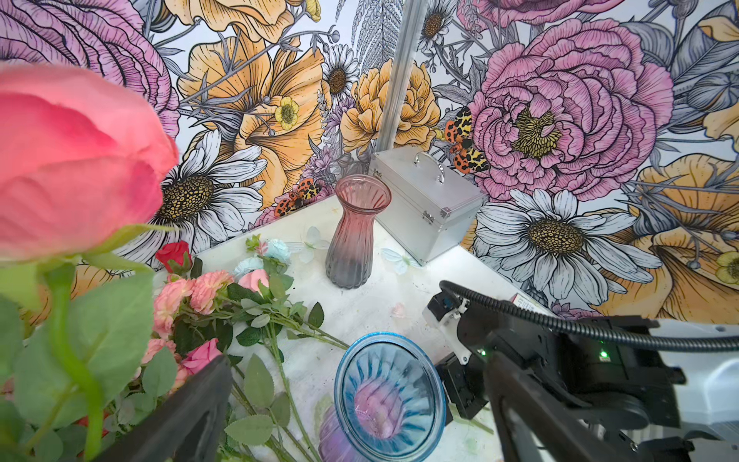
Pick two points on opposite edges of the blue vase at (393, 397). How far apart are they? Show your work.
True size ≈ 10.1 cm
Edges: (333, 397), (445, 397)
Apparent size = 445 − 333 = 112 px
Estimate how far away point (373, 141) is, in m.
0.839
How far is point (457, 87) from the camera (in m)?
0.645
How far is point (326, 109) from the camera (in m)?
0.631
